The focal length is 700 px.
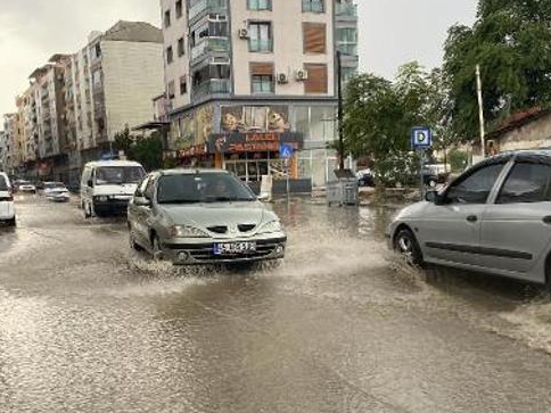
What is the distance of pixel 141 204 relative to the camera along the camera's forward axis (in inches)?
450

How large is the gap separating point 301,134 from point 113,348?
44.0 meters

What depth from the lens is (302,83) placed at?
51150 mm

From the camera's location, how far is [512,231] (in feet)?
23.9

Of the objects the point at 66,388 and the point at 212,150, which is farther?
the point at 212,150

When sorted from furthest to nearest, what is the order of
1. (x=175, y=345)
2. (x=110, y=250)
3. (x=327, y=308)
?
(x=110, y=250)
(x=327, y=308)
(x=175, y=345)

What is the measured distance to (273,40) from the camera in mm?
50390

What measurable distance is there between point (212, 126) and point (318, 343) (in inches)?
1747

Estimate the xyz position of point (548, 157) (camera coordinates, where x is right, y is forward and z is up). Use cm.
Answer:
(279, 722, 50)

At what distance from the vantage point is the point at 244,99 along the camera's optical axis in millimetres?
49747

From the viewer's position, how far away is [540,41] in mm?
34413

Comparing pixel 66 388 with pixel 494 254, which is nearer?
pixel 66 388

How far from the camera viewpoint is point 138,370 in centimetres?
512

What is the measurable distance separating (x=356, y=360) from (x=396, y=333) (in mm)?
915

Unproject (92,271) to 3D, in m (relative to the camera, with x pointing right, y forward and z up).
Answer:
(-2.73, 10.41, -0.97)

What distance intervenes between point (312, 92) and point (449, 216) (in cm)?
4369

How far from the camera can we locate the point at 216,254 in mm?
9376

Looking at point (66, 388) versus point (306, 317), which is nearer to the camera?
point (66, 388)

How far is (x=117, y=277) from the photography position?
383 inches

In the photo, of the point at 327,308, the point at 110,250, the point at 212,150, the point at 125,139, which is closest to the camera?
the point at 327,308

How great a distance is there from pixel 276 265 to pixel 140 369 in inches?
213

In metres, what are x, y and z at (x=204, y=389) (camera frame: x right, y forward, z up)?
(-0.48, 4.62, -1.22)

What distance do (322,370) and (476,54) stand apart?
33.9 m
